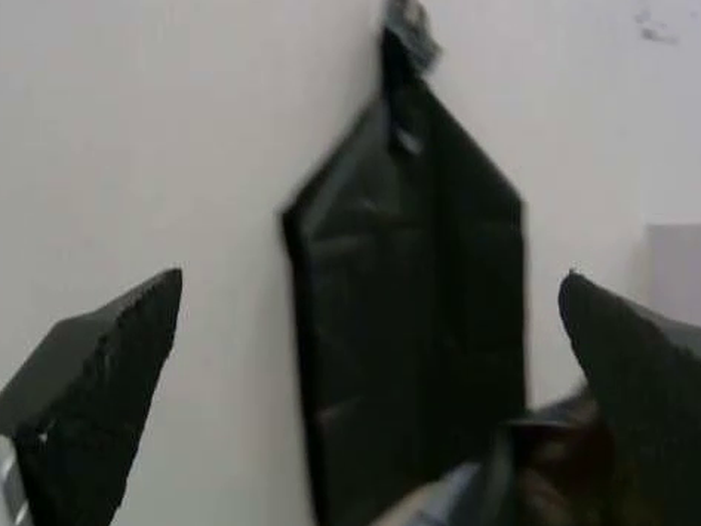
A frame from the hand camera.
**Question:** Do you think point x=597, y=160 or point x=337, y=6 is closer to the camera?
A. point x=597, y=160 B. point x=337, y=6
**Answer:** B. point x=337, y=6

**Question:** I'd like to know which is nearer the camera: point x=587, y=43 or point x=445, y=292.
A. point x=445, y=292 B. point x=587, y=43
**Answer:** A. point x=445, y=292

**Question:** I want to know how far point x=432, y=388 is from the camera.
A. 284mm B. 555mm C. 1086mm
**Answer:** B. 555mm

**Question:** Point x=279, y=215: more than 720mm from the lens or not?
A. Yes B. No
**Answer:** B. No

